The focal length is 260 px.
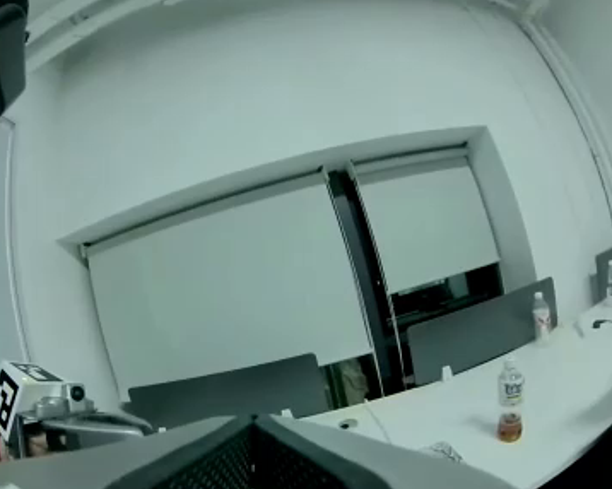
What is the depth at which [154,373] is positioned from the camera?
953 mm

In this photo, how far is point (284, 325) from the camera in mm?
1049

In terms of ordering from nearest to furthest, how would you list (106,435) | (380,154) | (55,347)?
1. (106,435)
2. (55,347)
3. (380,154)

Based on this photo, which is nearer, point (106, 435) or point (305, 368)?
point (106, 435)

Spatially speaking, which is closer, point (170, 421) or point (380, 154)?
point (170, 421)

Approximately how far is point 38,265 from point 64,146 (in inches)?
26.64

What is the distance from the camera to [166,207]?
41.74 inches

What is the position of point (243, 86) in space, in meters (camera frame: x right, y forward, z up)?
(-0.259, 1.101, 0.733)

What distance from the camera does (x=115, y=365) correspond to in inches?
36.98

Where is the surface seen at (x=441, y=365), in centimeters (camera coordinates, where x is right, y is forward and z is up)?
(53.4, 88.4, -43.6)

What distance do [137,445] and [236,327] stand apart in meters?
1.041

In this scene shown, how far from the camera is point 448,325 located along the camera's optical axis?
906 mm

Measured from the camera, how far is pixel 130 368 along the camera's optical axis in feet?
3.101

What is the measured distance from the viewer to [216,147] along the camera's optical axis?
102.8 cm

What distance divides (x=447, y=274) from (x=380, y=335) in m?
0.443

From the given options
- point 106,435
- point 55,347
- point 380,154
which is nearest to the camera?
point 106,435

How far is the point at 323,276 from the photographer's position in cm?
110.5

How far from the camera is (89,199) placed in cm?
94.2

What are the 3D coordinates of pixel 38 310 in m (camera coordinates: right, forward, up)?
(-1.055, 0.675, -0.220)

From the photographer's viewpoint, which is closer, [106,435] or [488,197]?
[106,435]

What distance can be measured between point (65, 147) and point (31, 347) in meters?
1.017

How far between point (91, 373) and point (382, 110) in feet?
5.803

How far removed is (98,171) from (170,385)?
3.361 ft
